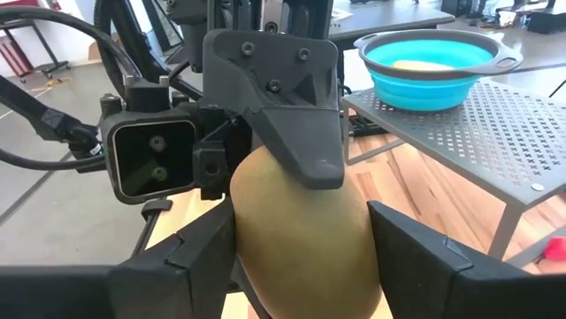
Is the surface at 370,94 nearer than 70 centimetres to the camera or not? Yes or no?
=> Yes
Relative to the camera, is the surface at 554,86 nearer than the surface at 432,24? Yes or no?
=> No
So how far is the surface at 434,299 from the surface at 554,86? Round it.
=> Approx. 339 centimetres
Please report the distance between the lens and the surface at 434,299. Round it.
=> Approx. 7 centimetres
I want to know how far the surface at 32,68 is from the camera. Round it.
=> Approx. 473 centimetres
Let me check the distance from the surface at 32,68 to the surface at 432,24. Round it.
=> Approx. 610 centimetres
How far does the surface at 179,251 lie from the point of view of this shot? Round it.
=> Approx. 7 centimetres
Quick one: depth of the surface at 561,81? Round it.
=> Approx. 250 centimetres
